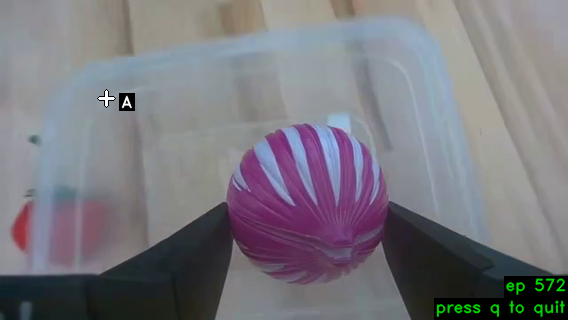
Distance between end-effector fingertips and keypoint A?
157 mm.

